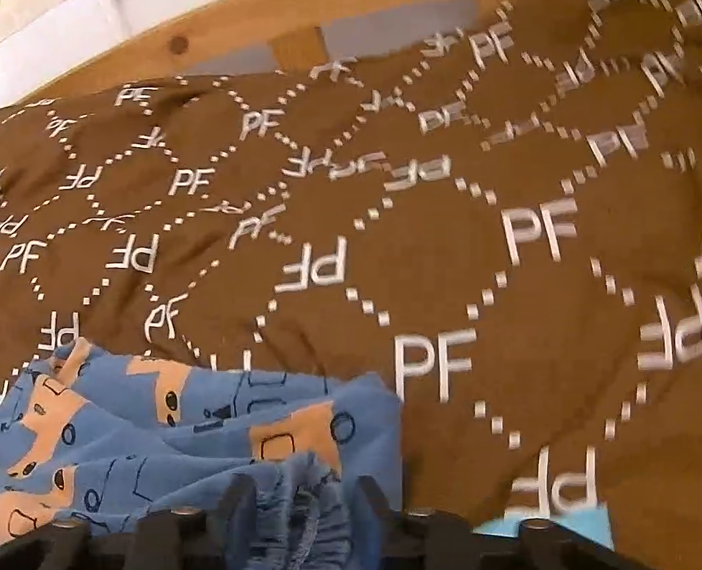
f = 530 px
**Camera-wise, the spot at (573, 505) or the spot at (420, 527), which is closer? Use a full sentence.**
Between the spot at (573, 505) and the spot at (420, 527), the lens is nearest to the spot at (420, 527).

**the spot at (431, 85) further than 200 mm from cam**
Yes.

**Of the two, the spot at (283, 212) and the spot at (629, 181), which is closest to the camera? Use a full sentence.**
Comparing the spot at (283, 212) and the spot at (629, 181), the smaller distance from the camera belongs to the spot at (629, 181).

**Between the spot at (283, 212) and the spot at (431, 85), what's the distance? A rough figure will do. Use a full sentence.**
The spot at (431, 85) lies at a distance from the spot at (283, 212) of about 161 mm.

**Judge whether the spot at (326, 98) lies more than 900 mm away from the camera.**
No.

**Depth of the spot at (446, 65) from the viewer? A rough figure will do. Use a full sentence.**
The image puts the spot at (446, 65) at a depth of 368 mm.

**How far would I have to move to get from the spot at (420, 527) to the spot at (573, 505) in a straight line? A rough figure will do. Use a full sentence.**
The vector from the spot at (420, 527) to the spot at (573, 505) has a length of 87 mm.

